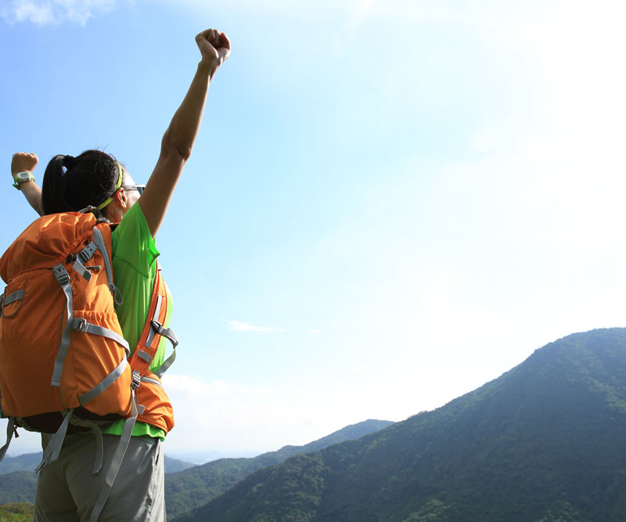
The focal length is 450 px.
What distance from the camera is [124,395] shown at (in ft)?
4.35

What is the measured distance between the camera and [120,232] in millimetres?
1497

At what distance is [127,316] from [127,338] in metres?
0.08

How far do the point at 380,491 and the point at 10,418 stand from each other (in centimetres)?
5375

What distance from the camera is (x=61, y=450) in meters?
1.47

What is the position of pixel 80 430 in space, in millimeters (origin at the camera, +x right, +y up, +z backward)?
(-711, -518, -1394)

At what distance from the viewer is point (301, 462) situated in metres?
59.8

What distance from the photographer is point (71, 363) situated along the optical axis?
1.26 metres

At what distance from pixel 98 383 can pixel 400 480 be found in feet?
175

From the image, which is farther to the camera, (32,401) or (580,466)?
(580,466)

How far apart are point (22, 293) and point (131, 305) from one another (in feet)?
1.03

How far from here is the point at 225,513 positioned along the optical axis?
50938 mm

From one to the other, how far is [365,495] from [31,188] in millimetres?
54268

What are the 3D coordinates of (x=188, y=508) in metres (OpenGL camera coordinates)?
(-17.81, -35.52, -65.31)

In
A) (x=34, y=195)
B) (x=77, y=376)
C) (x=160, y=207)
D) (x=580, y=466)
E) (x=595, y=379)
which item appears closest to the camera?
(x=77, y=376)

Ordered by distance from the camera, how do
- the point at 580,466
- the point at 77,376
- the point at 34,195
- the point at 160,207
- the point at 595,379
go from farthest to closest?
the point at 595,379
the point at 580,466
the point at 34,195
the point at 160,207
the point at 77,376

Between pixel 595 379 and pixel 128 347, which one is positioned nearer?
pixel 128 347

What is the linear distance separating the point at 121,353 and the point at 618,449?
47230 mm

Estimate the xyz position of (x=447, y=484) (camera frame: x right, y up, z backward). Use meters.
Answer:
(12.83, -21.39, -43.47)

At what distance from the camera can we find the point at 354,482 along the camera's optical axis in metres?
52.9

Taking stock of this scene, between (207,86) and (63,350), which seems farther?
(207,86)

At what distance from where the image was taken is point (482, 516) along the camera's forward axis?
35156mm

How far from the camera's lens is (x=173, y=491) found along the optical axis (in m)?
71.6
